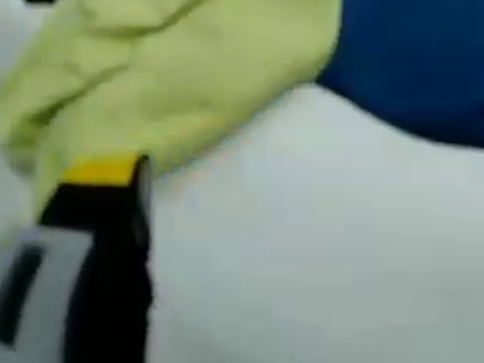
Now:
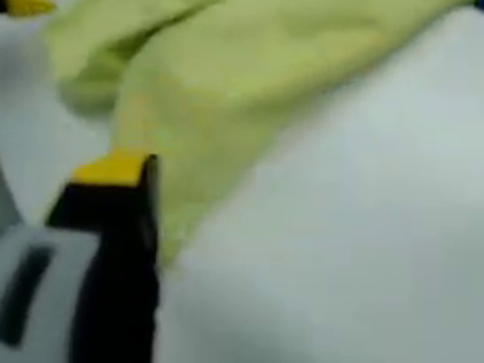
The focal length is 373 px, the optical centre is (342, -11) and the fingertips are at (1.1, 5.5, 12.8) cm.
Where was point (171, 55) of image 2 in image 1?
[68, 131]
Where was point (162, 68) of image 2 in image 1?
[62, 142]
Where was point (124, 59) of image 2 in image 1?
[40, 129]
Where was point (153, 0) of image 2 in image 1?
[59, 78]
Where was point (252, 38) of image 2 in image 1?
[125, 118]
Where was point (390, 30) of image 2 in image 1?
[230, 111]
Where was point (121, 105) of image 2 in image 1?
[38, 169]
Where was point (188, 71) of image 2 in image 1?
[77, 144]
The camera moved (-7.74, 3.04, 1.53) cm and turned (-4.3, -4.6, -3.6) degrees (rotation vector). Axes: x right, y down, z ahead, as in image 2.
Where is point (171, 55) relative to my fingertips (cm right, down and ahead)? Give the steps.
Same point in image 1: (68, 131)
Lens distortion: too large to triangulate
Depth by eye ≈ 19.3 cm
Right of the camera ≈ -9.7 cm
Down from the camera ≈ 3.8 cm
Offset = (right, down, depth) − fingertips = (-9.7, 3.8, 19.3) − (1.1, 5.5, 12.8) = (-10.8, -1.7, 6.5) cm
Is that point where the fingertips would close? no
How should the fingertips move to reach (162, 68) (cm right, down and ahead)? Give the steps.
Same point in image 1: (62, 142)
Lens distortion: too large to triangulate
Depth by eye ≈ 18.9 cm
Right of the camera ≈ -10.2 cm
Down from the camera ≈ 4.4 cm
Offset = (right, down, depth) − fingertips = (-10.2, 4.4, 18.9) − (1.1, 5.5, 12.8) = (-11.3, -1.1, 6.1) cm
Is that point where the fingertips would close? no
